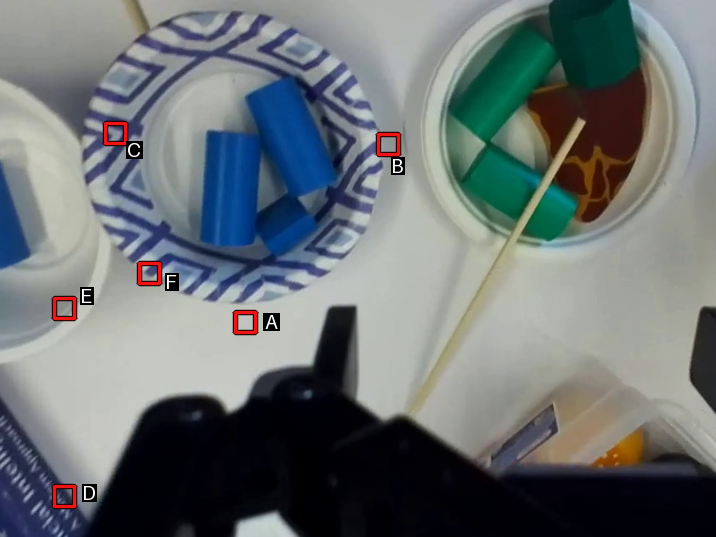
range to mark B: 370 millimetres
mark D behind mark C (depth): 124 millimetres
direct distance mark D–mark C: 267 millimetres
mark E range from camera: 371 millimetres
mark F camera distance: 337 millimetres
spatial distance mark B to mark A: 146 millimetres
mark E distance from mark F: 70 millimetres
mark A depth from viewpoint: 408 millimetres
